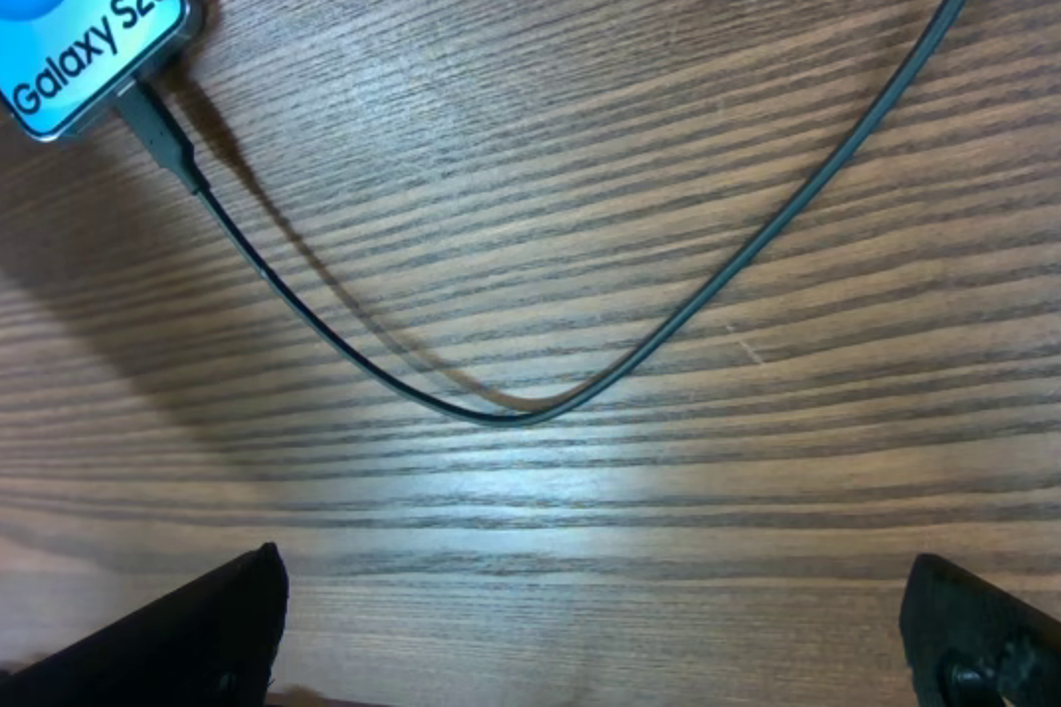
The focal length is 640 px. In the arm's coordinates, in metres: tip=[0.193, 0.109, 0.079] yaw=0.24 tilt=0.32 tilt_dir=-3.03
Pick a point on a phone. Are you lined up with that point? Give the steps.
Phone: at (60, 46)
Spot straight below the gripper: (700, 355)
Error right in the picture: about -0.194 m
Error up in the picture: about 0.079 m
Picture right, in the arm's axes = (cos(yaw), sin(yaw)) = (cos(0.24), sin(0.24)) = (0.971, 0.238)
Picture up, in the arm's axes = (-sin(yaw), cos(yaw)) = (-0.238, 0.971)
Move = error right * picture right + error up * picture up = -0.194 * (0.971, 0.238) + 0.079 * (-0.238, 0.971) = (-0.207, 0.031) m
New position = tip + move = (0.193, 0.109) + (-0.207, 0.031) = (-0.014, 0.140) m
Distance to move = sqrt((-0.207)^2 + 0.031^2) = 0.209 m
Lined up (within 0.02 m)? 0.209 >= 0.02, so no
